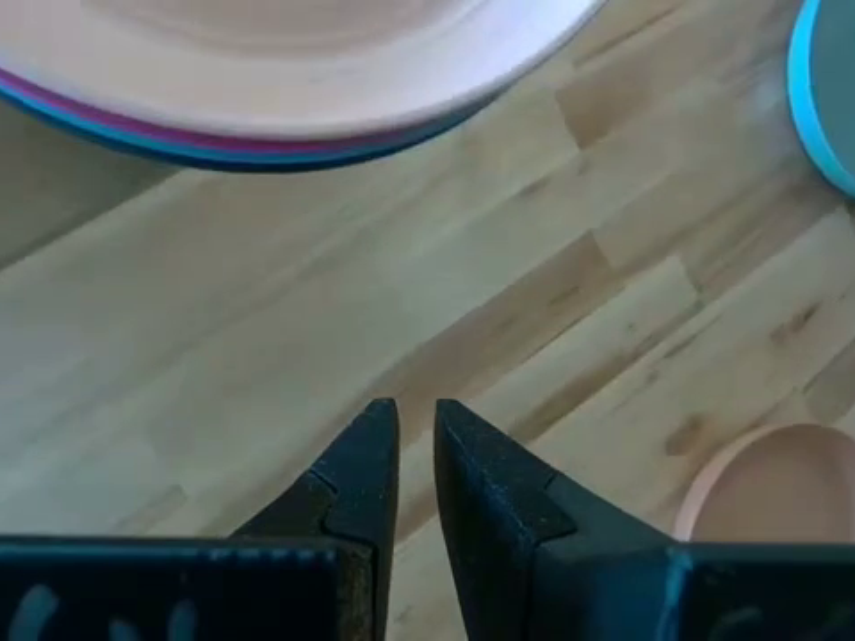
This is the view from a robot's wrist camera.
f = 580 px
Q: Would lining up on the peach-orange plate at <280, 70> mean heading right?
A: no
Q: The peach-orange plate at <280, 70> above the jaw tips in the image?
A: yes
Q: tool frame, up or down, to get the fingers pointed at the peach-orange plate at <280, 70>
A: up
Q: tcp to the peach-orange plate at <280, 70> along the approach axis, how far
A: 0.030 meters
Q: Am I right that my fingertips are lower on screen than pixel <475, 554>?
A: no
